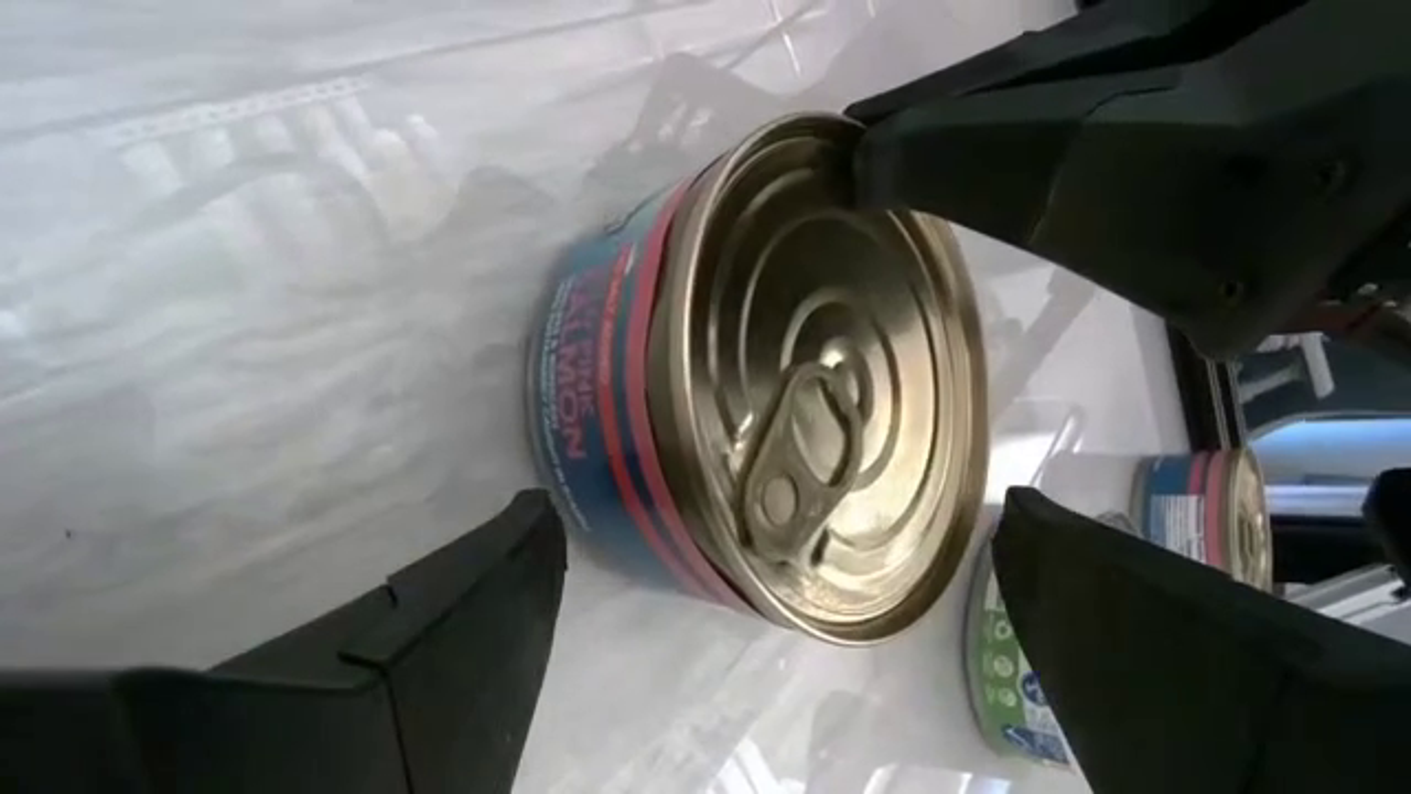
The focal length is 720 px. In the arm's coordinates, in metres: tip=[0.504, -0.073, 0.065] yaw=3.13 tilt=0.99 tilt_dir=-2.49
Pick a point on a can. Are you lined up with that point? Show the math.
Can: pixel (761, 440)
Spot straight below the gripper: (777, 528)
Error right in the image ≈ -0.005 m
Error up in the image ≈ 0.013 m
Image right, in the arm's axes = (cos(yaw), sin(yaw)) = (cos(3.13), sin(3.13)) = (-1.000, 0.012)
Image up, in the arm's axes = (-sin(yaw), cos(yaw)) = (-0.012, -1.000)
Move = error right × image right + error up × image up = -0.005 × (-1.000, 0.012) + 0.013 × (-0.012, -1.000) = (0.005, -0.013) m
New position = tip + move = (0.504, -0.073) + (0.005, -0.013) = (0.509, -0.086) m
Length of the move = √(0.005² + (-0.013)²) = 0.014 m
Lined up (within 0.02 m)? 0.014 < 0.02, so yes
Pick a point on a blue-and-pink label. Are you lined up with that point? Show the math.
Blue-and-pink label: pixel (596, 451)
Spot straight below the gripper: (777, 528)
Error right in the image ≈ -0.019 m
Error up in the image ≈ 0.012 m
Image right, in the arm's axes = (cos(yaw), sin(yaw)) = (cos(3.13), sin(3.13)) = (-1.000, 0.012)
Image up, in the arm's axes = (-sin(yaw), cos(yaw)) = (-0.012, -1.000)
Move = error right × image right + error up × image up = -0.019 × (-1.000, 0.012) + 0.012 × (-0.012, -1.000) = (0.019, -0.012) m
New position = tip + move = (0.504, -0.073) + (0.019, -0.012) = (0.523, -0.085) m
Length of the move = √(0.019² + (-0.012)²) = 0.022 m
Lined up (within 0.02 m)? 0.022 ≥ 0.02, so no
